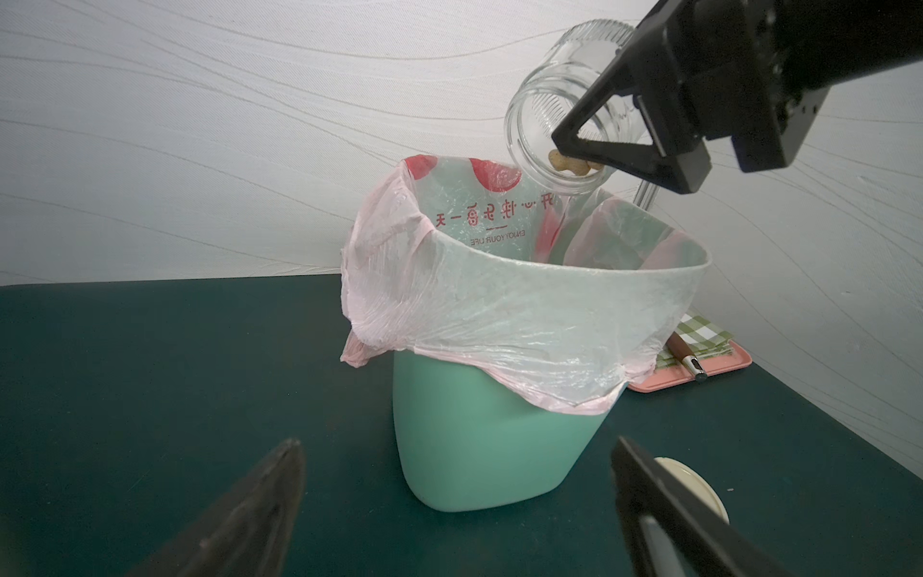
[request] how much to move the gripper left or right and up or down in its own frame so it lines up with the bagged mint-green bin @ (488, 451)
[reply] 2.4 centimetres right; 13.0 centimetres down
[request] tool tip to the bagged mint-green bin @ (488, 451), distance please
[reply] approximately 16.5 centimetres
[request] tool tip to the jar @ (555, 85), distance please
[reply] approximately 16.7 centimetres
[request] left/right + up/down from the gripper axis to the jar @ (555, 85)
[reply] 5.1 centimetres right; 9.6 centimetres up
